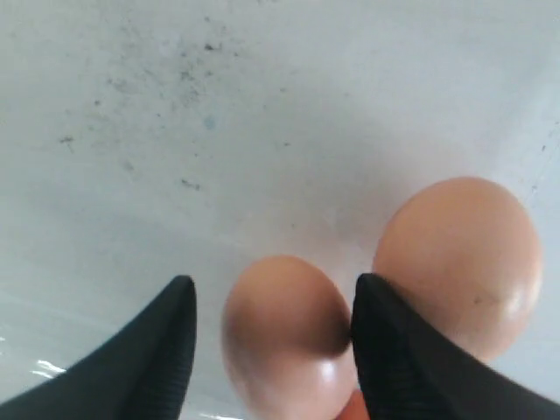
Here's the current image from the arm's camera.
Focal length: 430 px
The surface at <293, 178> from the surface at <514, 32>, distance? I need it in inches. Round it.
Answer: 3
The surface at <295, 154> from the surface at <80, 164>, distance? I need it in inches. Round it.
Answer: 3
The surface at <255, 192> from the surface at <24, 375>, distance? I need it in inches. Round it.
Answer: 5
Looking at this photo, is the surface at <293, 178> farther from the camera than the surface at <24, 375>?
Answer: No
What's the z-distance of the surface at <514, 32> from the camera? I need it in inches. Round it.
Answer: 5
